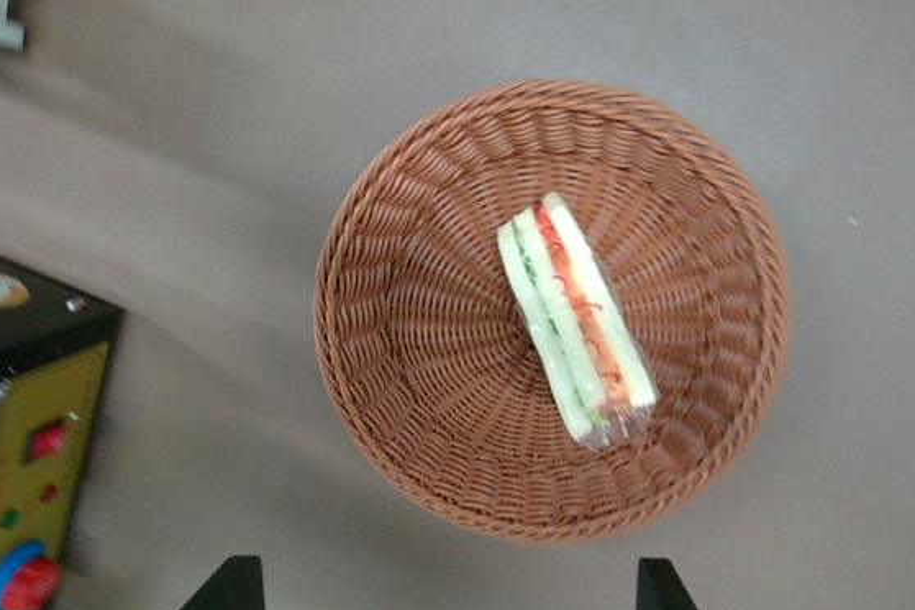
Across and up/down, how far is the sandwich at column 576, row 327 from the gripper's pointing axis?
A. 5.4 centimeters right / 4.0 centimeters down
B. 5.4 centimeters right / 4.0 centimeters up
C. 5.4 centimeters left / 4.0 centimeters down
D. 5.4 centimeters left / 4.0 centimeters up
B
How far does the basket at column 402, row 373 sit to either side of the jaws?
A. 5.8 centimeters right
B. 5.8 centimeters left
B
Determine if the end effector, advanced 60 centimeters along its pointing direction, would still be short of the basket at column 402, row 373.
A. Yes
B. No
B
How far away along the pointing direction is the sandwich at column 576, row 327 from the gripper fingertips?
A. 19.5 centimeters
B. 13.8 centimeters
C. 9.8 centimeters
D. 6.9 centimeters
A
